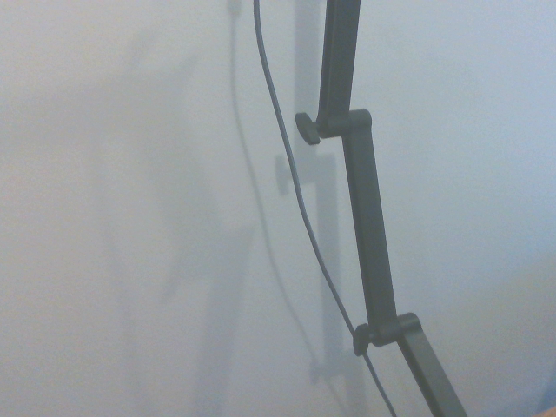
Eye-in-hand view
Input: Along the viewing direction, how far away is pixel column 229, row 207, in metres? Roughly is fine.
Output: Approx. 0.60 m.
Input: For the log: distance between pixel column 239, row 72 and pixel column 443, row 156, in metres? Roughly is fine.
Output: Approx. 0.31 m.
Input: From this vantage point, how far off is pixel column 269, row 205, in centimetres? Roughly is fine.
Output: Approx. 62 cm.
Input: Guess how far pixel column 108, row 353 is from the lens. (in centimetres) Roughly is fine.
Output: Approx. 59 cm.
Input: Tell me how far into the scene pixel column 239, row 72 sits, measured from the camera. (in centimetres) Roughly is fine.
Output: Approx. 56 cm.
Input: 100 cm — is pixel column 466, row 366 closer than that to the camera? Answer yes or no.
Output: Yes.
